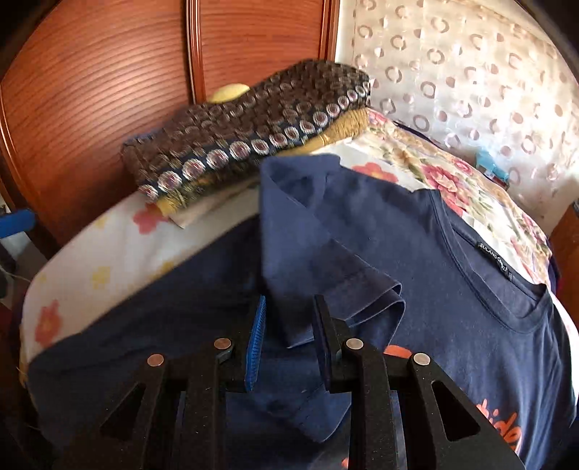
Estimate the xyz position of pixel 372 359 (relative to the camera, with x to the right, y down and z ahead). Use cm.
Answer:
(2.8, 3.8, 6.5)

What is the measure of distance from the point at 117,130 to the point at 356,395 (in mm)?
723

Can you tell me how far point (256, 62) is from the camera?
1.954 ft

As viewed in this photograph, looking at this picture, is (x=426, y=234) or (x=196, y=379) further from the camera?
(x=426, y=234)

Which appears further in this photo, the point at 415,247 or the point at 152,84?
the point at 152,84

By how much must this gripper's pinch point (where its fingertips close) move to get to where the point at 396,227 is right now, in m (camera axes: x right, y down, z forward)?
(0.098, -0.054, 0.059)

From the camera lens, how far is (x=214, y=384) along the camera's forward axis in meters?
0.06

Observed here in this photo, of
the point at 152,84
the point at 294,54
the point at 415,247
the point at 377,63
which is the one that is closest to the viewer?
the point at 415,247

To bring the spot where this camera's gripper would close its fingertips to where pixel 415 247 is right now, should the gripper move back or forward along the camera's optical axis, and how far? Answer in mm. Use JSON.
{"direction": "forward", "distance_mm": 50}

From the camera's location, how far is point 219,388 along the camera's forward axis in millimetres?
55

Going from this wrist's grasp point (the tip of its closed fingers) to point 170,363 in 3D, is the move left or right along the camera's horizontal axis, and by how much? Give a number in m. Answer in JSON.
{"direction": "left", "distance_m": 0.044}

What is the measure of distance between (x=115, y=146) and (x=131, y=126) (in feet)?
0.25

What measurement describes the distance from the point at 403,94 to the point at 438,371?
1.99 m

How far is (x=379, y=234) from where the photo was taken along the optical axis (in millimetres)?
185

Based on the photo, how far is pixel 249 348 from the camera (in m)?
0.07

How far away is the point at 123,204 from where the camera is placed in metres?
0.22

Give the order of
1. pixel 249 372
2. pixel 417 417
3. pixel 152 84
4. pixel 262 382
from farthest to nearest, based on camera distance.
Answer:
pixel 152 84 > pixel 262 382 > pixel 249 372 > pixel 417 417

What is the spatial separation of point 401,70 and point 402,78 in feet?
0.24

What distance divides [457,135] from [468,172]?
874 millimetres

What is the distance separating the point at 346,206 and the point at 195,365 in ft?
0.57

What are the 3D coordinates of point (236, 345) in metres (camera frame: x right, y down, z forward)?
(-0.019, 0.036, 0.075)

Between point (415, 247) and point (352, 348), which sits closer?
point (352, 348)

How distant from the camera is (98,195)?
1.563ft

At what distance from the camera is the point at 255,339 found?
0.08m

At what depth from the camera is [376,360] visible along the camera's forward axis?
0.06 metres

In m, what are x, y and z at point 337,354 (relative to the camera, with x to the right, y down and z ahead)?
(0.018, 0.038, 0.072)

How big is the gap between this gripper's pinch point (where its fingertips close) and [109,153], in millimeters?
668
